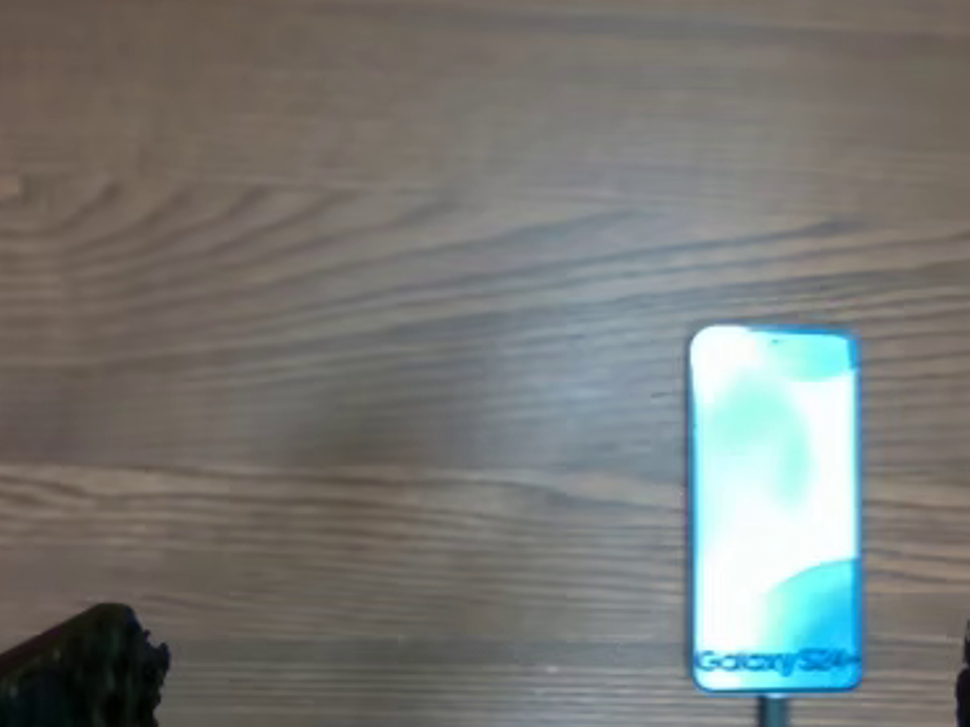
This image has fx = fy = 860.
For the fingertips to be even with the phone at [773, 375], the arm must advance 27 cm.
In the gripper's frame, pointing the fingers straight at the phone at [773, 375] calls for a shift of 9 cm to the right and 10 cm down.
